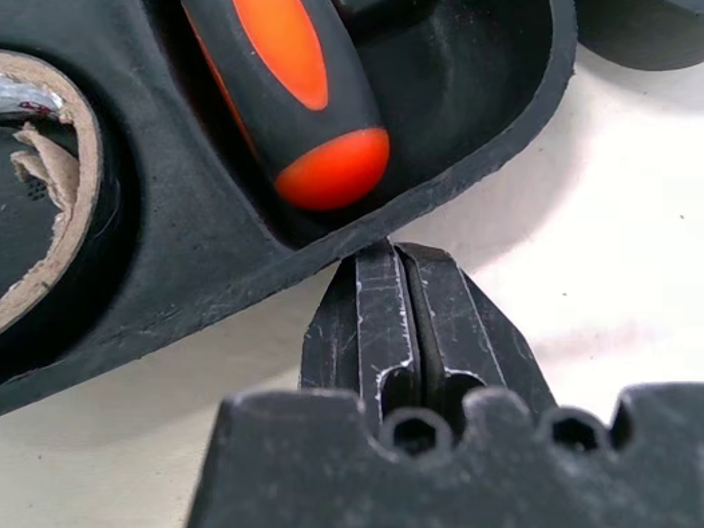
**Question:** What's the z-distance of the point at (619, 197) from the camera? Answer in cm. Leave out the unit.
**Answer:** 11.2

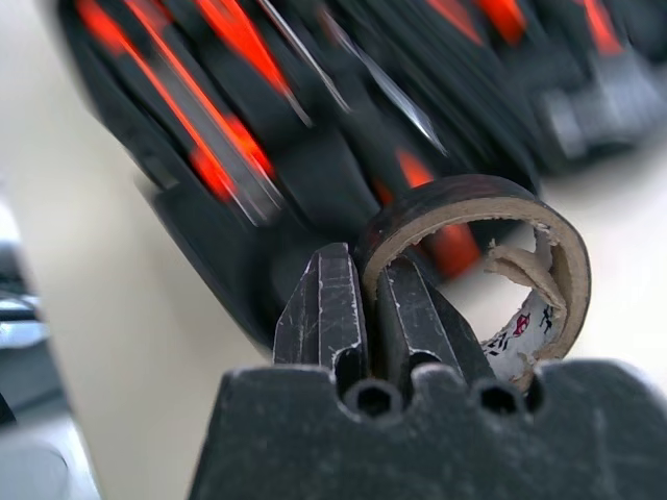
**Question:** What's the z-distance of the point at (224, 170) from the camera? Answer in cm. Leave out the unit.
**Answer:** 18.2

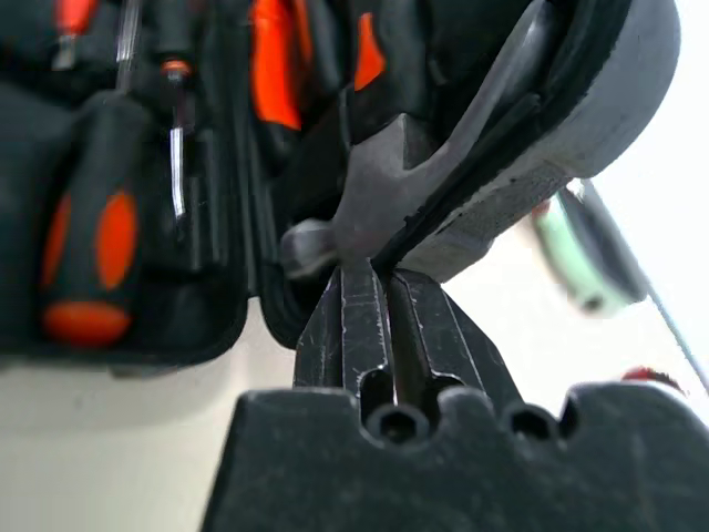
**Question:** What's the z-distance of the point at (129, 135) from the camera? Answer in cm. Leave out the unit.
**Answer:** 17.8

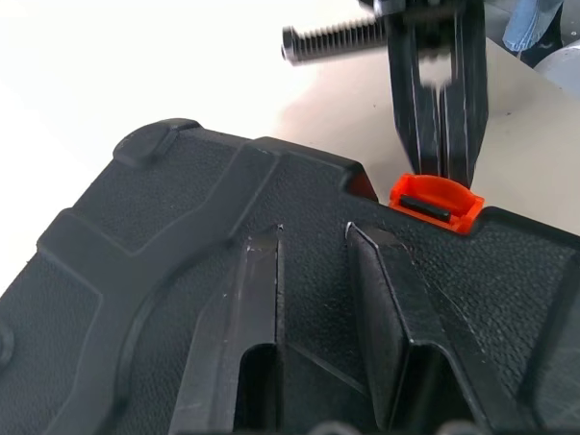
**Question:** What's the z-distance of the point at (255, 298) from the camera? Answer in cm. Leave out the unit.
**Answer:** 6.7

